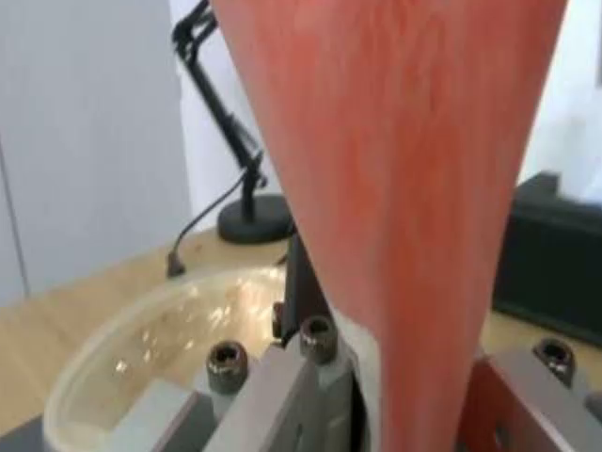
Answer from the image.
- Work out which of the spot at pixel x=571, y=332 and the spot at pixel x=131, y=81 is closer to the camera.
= spot at pixel x=571, y=332
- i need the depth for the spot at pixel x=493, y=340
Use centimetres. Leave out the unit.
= 44.3
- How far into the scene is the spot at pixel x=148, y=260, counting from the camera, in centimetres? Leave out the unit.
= 70.5
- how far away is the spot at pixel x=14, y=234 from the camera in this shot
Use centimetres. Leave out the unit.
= 95.8
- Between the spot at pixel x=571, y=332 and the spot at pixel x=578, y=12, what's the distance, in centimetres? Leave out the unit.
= 28.5
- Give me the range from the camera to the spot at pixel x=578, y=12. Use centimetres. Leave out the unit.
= 51.6
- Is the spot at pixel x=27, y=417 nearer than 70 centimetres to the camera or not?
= yes
